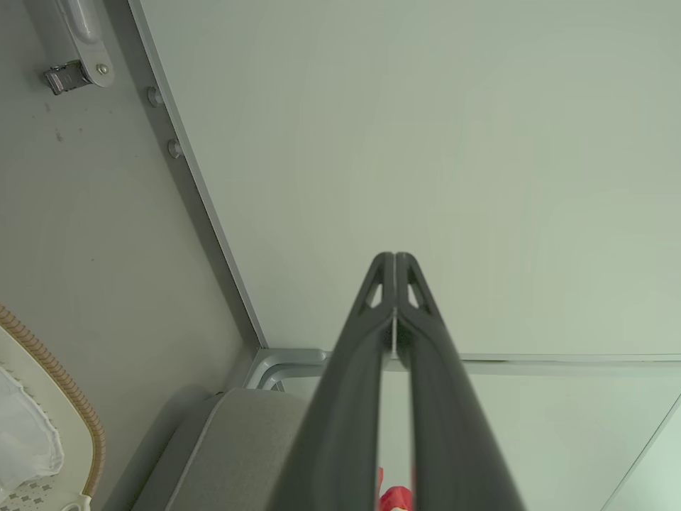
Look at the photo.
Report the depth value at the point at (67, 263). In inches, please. 21 in
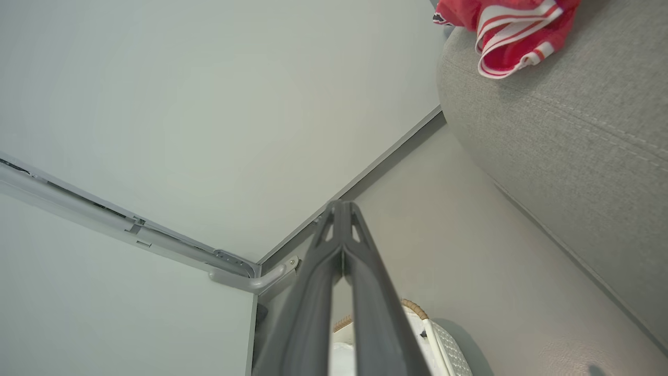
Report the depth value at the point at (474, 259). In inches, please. 20 in
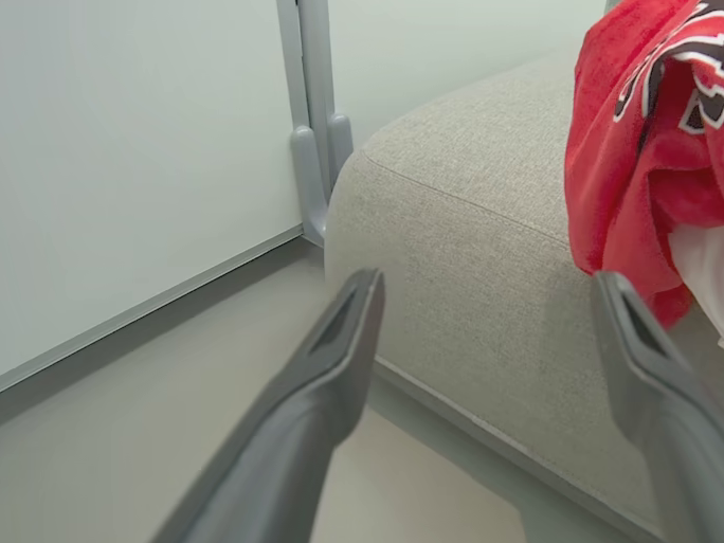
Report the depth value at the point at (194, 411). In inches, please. 27 in
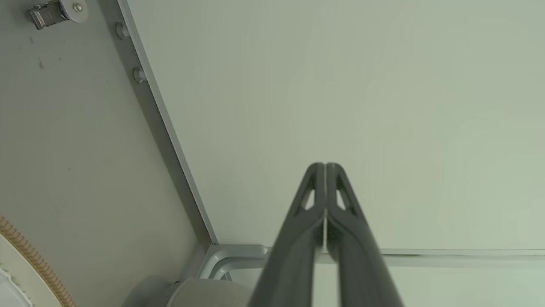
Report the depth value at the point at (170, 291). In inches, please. 31 in
